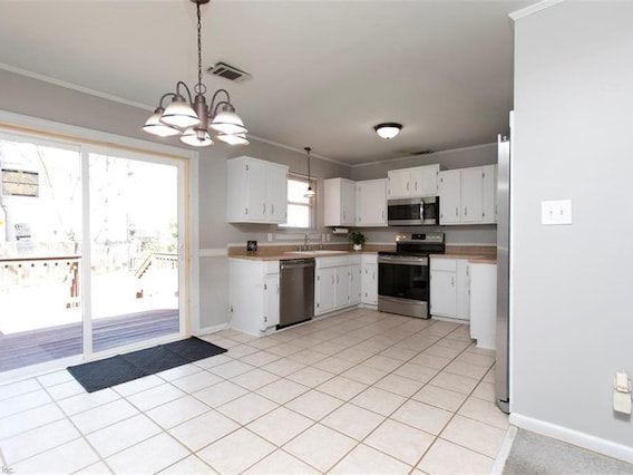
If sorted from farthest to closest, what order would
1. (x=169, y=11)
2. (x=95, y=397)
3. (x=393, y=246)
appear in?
(x=393, y=246), (x=95, y=397), (x=169, y=11)

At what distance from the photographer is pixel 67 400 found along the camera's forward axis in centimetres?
249

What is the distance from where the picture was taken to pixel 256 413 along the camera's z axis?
225cm

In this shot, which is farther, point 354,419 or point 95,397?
point 95,397

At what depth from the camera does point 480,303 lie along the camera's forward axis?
11.5 ft

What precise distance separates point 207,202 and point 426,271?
3.18 m

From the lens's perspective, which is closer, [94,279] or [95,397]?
[95,397]

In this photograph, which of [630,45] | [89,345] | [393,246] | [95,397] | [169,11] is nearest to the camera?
[630,45]

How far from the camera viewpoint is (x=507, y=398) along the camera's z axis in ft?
7.16

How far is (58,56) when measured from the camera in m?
2.64

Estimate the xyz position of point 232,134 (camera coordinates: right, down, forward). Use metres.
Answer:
(-0.53, -0.65, 2.06)

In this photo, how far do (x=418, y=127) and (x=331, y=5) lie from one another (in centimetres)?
252

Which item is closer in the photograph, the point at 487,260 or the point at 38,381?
the point at 38,381

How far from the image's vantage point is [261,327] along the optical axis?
3940 mm

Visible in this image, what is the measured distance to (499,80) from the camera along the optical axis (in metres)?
2.83

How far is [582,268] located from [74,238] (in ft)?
14.0

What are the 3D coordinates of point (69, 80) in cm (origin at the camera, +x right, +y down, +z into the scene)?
(-224, -143, 304)

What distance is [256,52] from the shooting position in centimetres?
249

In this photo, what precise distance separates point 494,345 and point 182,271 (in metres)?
3.66

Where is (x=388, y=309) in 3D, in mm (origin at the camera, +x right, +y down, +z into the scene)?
(1146, 1135, 5029)

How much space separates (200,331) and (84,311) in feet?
4.00

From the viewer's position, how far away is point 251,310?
13.3ft

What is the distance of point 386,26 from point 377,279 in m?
3.77
